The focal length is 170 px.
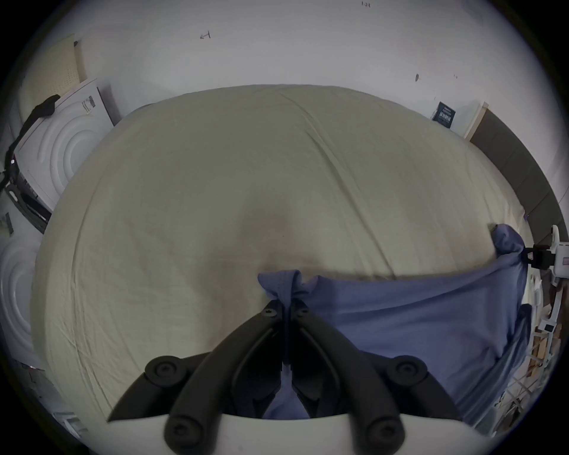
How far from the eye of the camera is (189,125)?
0.264 meters

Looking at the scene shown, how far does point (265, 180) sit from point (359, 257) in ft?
0.427

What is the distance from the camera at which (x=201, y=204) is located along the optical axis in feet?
0.545

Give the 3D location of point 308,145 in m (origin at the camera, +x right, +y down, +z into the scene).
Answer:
(0.035, -0.120, 0.225)

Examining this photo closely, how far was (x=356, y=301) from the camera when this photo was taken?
5.08 inches

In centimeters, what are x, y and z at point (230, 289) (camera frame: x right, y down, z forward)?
(-4.5, 5.0, 12.8)

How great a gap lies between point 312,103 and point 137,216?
1.383 ft

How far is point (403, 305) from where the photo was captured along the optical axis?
5.14 inches

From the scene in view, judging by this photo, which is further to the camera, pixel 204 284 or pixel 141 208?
pixel 141 208

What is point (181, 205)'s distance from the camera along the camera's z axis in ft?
0.542

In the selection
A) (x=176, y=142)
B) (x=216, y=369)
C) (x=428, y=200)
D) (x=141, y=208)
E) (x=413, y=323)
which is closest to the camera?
(x=216, y=369)

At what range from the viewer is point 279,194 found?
0.176m

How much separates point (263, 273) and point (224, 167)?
0.142m

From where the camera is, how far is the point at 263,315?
0.282ft

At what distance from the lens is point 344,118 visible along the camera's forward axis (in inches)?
11.64

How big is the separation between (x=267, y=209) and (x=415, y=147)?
1.206ft

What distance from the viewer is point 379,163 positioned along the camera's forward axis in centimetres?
21.8

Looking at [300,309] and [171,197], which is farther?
[171,197]

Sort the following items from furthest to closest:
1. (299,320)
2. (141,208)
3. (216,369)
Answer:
(141,208) > (299,320) > (216,369)

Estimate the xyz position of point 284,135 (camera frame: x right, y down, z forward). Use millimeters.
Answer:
(-1, -145, 237)

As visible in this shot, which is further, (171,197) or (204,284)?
(171,197)

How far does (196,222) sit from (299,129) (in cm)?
21.7

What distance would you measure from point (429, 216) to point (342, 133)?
196 millimetres
